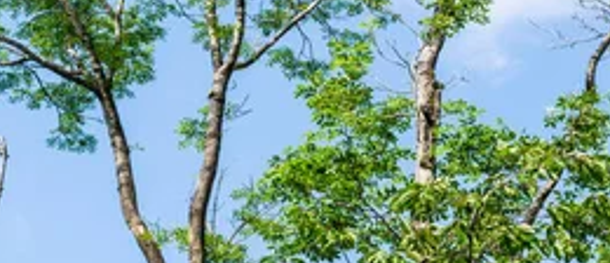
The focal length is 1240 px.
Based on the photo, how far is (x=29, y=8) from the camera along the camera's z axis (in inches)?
747

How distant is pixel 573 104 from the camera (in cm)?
1401

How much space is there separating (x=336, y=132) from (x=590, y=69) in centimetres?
376

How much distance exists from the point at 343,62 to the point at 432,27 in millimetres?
1215

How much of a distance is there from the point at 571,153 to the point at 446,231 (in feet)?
3.17

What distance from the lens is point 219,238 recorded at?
62.6 ft

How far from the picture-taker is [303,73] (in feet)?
65.1

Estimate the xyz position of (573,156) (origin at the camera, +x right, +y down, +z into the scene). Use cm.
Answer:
(175, 16, 824)

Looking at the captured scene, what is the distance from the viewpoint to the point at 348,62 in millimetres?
15034

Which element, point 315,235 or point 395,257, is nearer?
point 395,257

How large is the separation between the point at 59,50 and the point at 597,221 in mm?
11035

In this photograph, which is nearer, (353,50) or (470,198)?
(470,198)

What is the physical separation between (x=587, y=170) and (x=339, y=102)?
6506 millimetres

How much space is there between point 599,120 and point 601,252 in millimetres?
2254

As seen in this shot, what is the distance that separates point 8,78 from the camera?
63.4 ft

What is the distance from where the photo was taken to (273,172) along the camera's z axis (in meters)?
14.6

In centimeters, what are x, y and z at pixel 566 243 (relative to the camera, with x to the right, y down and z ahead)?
(168, 72, 815)

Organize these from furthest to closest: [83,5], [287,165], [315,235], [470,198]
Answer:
[83,5] > [287,165] > [315,235] > [470,198]

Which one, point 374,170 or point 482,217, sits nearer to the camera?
point 482,217

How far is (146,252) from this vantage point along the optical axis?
15.4 meters

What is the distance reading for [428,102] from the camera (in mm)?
15027

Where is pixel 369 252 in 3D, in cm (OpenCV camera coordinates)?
(44, 82, 853)

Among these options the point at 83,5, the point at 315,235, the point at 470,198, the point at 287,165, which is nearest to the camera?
the point at 470,198
